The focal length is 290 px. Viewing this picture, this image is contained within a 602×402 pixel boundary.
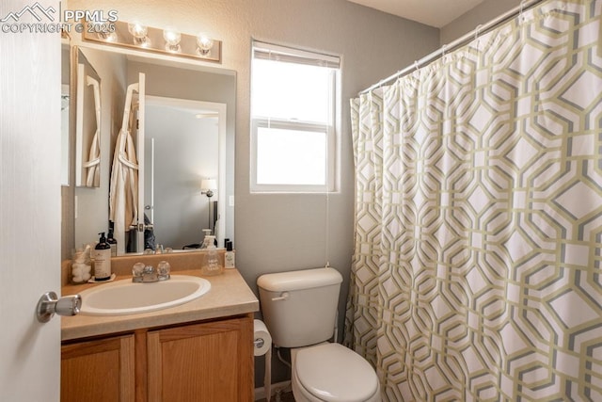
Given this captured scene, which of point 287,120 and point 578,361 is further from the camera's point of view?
point 287,120

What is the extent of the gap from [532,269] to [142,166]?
1.71 meters

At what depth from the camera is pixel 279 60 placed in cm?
176

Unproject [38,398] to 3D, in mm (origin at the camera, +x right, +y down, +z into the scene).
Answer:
(-605, 454, 656)

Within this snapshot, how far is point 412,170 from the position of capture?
1450 millimetres

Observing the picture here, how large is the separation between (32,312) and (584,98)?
1.53 m

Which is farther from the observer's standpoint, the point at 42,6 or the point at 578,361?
the point at 578,361

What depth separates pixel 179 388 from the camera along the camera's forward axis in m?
1.06

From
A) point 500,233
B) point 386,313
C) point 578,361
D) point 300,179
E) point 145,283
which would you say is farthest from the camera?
point 300,179

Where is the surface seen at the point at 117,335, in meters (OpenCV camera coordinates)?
(-0.64, 0.47, 0.99)

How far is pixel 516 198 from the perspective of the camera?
981mm

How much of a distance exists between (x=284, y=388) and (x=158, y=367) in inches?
41.2

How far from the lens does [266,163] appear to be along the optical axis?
1818 mm

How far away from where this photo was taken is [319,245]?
185 centimetres

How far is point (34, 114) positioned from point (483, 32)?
162cm

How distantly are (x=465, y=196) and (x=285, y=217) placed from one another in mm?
979

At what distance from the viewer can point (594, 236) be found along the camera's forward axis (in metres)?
0.81

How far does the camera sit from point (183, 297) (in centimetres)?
123

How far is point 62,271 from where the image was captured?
1.24m

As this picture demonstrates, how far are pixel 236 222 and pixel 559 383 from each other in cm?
147

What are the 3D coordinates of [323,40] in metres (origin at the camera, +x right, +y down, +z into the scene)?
(0.14, -1.02, 1.82)

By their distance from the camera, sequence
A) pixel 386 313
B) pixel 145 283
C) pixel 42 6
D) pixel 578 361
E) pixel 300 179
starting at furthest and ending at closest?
1. pixel 300 179
2. pixel 386 313
3. pixel 145 283
4. pixel 578 361
5. pixel 42 6
